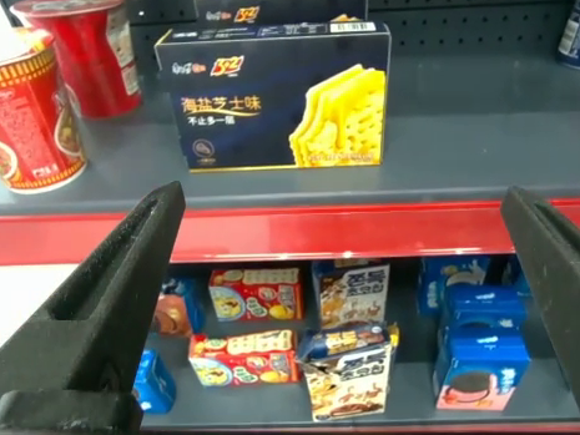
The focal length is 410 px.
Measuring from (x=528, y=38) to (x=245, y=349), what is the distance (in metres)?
0.56

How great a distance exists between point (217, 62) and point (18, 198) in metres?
0.23

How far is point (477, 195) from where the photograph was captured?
302 mm

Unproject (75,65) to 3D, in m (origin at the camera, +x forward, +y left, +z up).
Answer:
(0.431, 0.223, 0.159)

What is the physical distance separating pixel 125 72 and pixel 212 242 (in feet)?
0.82

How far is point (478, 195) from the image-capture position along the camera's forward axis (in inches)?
11.88

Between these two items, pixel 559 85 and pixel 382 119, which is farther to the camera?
pixel 559 85

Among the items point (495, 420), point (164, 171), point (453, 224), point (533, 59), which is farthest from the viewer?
point (495, 420)

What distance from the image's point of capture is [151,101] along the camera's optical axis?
48.8 centimetres

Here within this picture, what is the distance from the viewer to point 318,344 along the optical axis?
52.1cm

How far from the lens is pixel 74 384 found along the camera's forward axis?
6.8 cm

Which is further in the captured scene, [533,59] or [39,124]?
[533,59]

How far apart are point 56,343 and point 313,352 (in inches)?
18.44

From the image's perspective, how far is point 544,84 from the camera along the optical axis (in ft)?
1.41

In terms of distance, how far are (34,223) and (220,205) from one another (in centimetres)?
17.0

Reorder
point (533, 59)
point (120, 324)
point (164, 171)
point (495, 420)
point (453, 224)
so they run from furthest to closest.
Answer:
point (495, 420), point (533, 59), point (164, 171), point (453, 224), point (120, 324)

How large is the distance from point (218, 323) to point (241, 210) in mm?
469

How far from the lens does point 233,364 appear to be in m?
0.61

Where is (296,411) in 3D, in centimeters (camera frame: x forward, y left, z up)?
(60.0, -1.0, -29.1)

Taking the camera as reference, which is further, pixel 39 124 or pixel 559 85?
pixel 559 85

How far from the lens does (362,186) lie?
1.049 ft

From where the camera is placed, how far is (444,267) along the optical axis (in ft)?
2.12

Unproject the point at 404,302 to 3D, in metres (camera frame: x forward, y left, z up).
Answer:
(0.725, -0.209, -0.155)
